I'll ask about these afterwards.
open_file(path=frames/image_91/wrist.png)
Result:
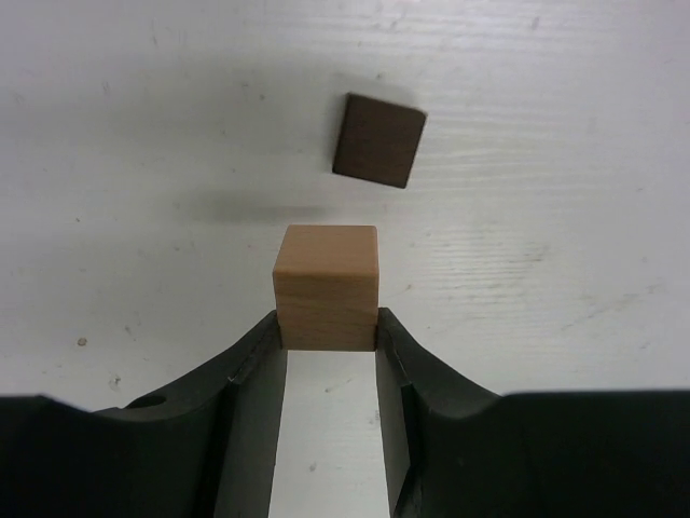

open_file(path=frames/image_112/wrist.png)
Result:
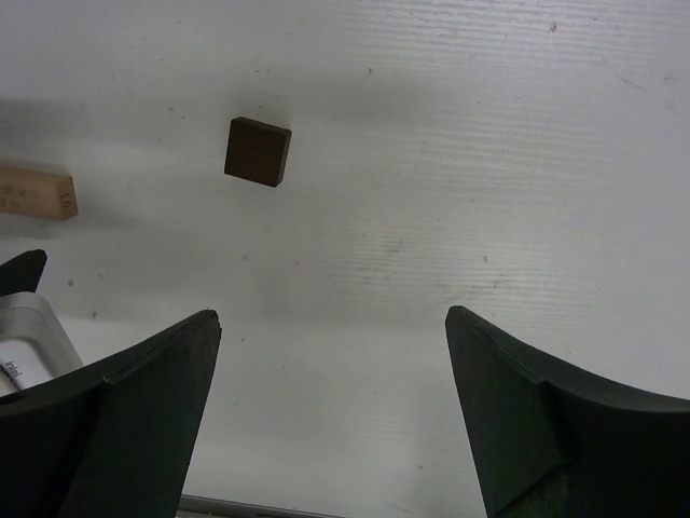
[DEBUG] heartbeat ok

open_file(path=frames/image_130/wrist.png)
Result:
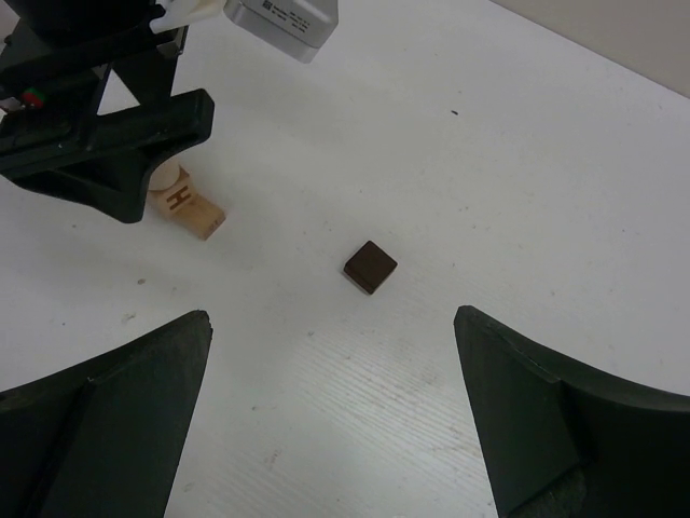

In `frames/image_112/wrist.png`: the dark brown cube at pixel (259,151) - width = 3.1cm.
